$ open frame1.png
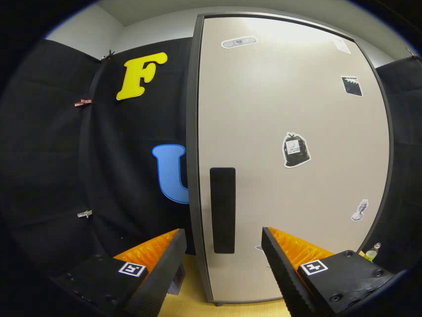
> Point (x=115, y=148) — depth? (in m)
Around 0.726 metres
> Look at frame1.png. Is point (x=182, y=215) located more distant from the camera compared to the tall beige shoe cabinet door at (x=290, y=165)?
Yes
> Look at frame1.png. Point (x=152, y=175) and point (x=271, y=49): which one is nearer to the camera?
Point (x=271, y=49)
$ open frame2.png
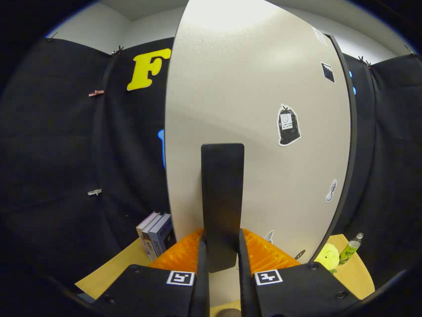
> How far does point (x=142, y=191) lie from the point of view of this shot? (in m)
Around 0.871 metres
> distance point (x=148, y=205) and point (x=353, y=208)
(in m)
Around 1.323 metres
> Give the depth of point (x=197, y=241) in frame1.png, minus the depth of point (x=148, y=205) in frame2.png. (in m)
-0.623 metres
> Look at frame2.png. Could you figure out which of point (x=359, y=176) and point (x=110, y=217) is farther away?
Point (x=110, y=217)
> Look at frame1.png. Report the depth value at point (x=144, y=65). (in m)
Around 0.698 metres
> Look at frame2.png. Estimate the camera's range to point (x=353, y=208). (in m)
Around 0.711 metres
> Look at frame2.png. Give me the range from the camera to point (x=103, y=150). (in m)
Around 0.836 metres
